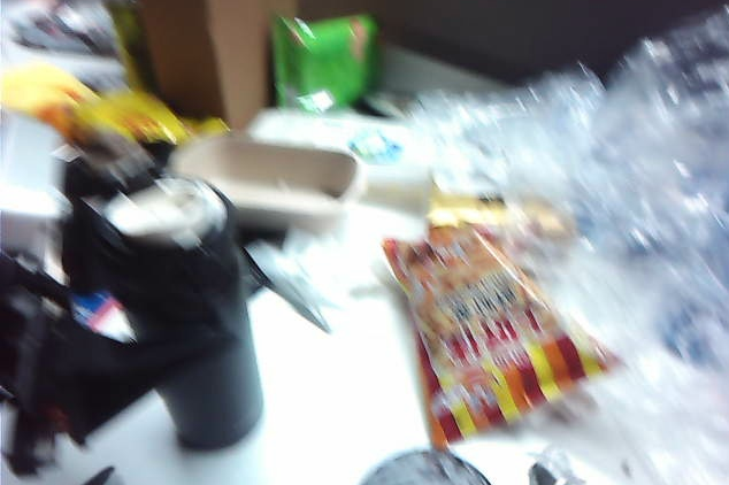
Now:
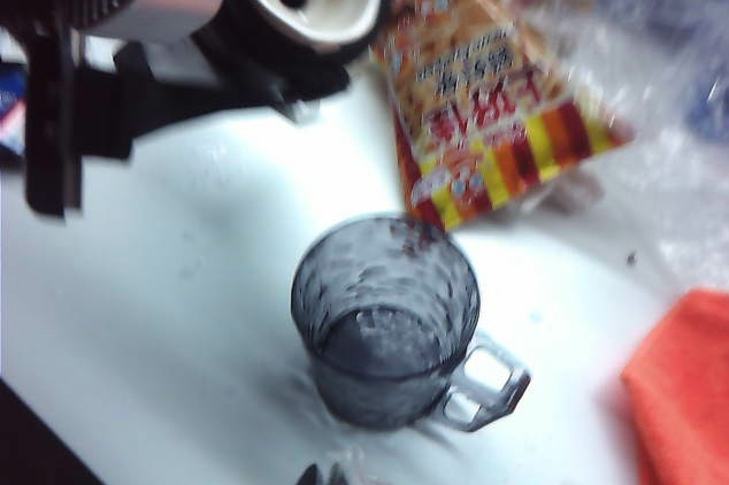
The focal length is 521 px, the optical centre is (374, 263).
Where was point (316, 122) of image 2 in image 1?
[344, 327]
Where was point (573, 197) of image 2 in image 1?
[572, 409]
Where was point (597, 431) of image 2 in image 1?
out of view
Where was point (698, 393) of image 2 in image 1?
out of view
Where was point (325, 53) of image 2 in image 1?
moved
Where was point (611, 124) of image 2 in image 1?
[598, 354]
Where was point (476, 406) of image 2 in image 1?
out of view
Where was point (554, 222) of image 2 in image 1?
[557, 431]
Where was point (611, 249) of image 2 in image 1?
[608, 459]
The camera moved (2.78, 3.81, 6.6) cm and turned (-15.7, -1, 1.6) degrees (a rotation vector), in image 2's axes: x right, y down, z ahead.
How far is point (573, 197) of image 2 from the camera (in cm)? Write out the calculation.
In image 1: (572, 409)
Lens distortion: small
Without the rotation = (572, 409) rotated by (15.7, 1, -1.6) degrees = (577, 258)
Disparity in y = 258 − 197 = 61 px
Pixels from centre = 258 − 263 = -5 px
Depth = (focal length × move down − pixels from centre × move ahead) / disparity = (521 × 3.81 − (-5) × 6.6) / 61 = (1985.01 − (-33)) / 61 = 2018.01 / 61 = 33.1 cm
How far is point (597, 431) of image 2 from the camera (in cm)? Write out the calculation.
In image 1: out of view, so can't triangulate
Estimated depth ≈ 27.9 cm
